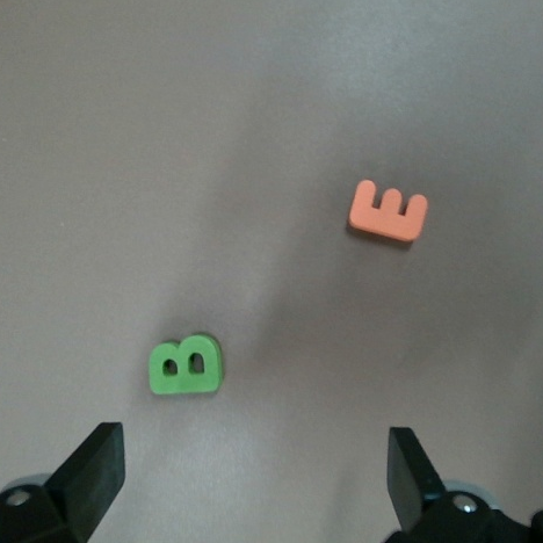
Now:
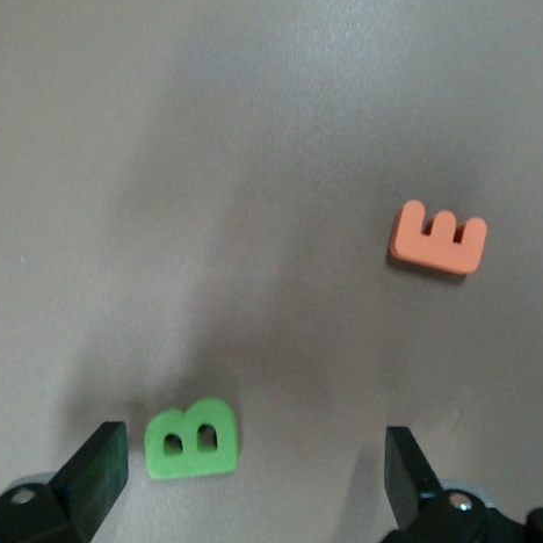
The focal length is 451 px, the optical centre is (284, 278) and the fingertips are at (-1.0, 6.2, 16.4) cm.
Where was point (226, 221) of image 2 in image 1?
[216, 195]
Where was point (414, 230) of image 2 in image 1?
[367, 204]
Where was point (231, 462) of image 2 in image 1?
[215, 383]
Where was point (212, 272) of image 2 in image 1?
[204, 235]
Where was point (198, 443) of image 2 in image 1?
[189, 367]
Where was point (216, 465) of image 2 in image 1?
[203, 385]
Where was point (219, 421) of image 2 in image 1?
[206, 352]
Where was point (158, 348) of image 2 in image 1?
[161, 295]
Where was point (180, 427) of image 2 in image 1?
[175, 355]
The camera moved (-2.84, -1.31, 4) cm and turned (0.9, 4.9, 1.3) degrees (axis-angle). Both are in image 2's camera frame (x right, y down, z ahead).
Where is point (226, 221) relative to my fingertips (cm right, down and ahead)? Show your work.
Same point in image 1: (216, 195)
Lens distortion: small
With the camera's turn undone = (216, 195) rotated by (-0.9, -4.9, -1.3) degrees = (174, 203)
Parallax in x = 174 - 226 = -52 px
Pixels from centre = 174 - 284 = -110 px
Depth = (focal length * move right - pixels from centre * move ahead) / parallax = (451 * (-2.84) - (-110) * 4) / (-52) = (-1280.84 - (-440)) / (-52) = -840.84 / (-52) = 16.2 cm
Right of the camera = (x - centre x) * depth / focal length = (226 - 284) * 16.2 / 451 = -2.1 cm
Down from the camera = (y - centre y) * depth / focal length = (221 - 278) * 16.2 / 451 = -2.0 cm
From the fingertips = (right, down, depth) - fingertips = (-2.1, -2.0, 16.2) - (-1.0, 6.2, 16.4) = (-1.1, -8.2, -0.2) cm
Between the fingers? no
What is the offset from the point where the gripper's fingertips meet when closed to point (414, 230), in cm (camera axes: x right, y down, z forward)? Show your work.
Same point in image 1: (367, 204)
Lens distortion: small
With the camera's turn undone = (367, 204) rotated by (-0.9, -4.9, -1.3) degrees = (326, 211)
Parallax in x = 326 - 414 = -88 px
Pixels from centre = 326 - 284 = 42 px
Depth = (focal length * move right - pixels from centre * move ahead) / parallax = (451 * (-2.84) - 42 * 4) / (-88) = (-1280.84 - 168) / (-88) = -1448.84 / (-88) = 16.5 cm
Right of the camera = (x - centre x) * depth / focal length = (414 - 284) * 16.5 / 451 = 4.8 cm
Down from the camera = (y - centre y) * depth / focal length = (230 - 278) * 16.5 / 451 = -1.8 cm
From the fingertips = (right, down, depth) - fingertips = (4.8, -1.8, 16.5) - (-1.0, 6.2, 16.4) = (5.8, -8.0, 0.1) cm
Between the fingers? no
